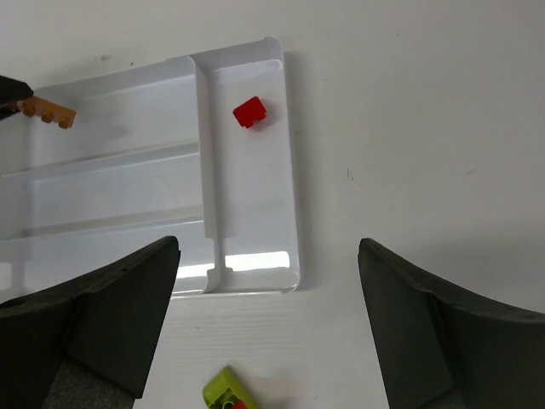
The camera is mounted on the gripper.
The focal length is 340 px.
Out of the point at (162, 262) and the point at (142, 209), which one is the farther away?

point at (142, 209)

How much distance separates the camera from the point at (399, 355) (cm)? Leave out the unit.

9.7

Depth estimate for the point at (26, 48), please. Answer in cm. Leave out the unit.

46.9

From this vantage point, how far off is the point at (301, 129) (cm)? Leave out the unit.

37.3

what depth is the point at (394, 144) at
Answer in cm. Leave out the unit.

35.1

